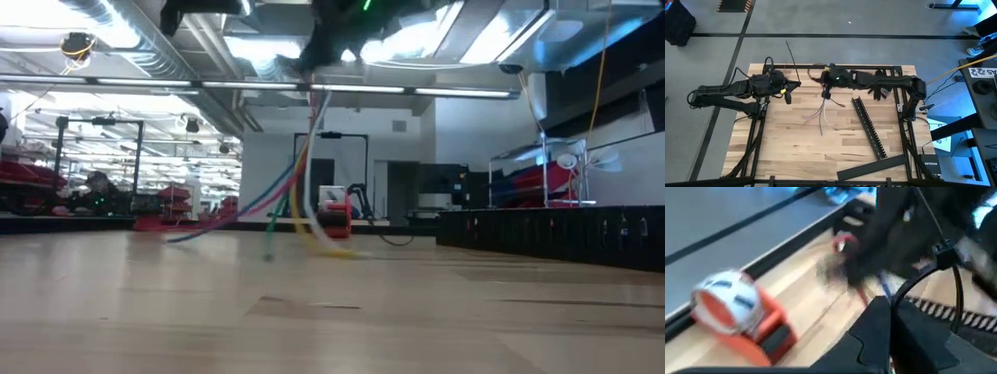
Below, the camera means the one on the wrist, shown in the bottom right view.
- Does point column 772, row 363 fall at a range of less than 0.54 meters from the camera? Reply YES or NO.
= YES.
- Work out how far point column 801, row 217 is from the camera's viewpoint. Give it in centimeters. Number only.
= 257.2
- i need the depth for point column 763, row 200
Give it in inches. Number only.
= 106.4
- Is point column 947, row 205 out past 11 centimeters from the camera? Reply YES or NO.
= YES.
